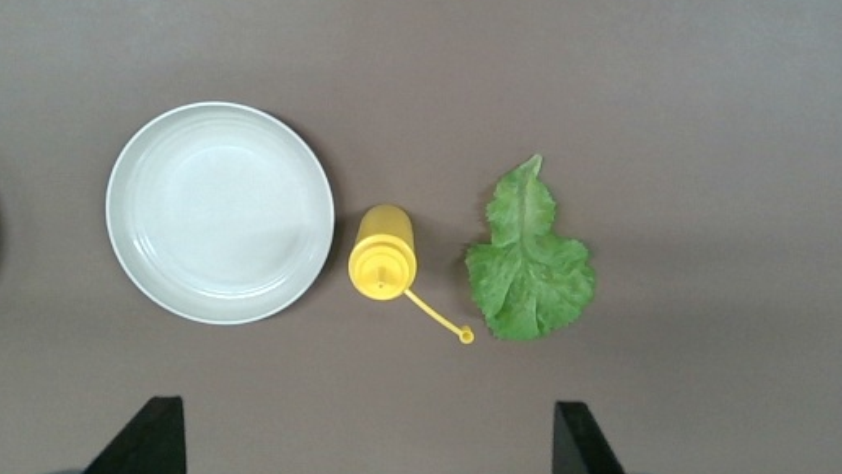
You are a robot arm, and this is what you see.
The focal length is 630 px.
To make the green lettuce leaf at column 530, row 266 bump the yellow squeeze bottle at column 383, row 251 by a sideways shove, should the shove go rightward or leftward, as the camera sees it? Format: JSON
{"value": "leftward"}
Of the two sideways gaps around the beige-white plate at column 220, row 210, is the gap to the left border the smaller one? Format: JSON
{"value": "yes"}
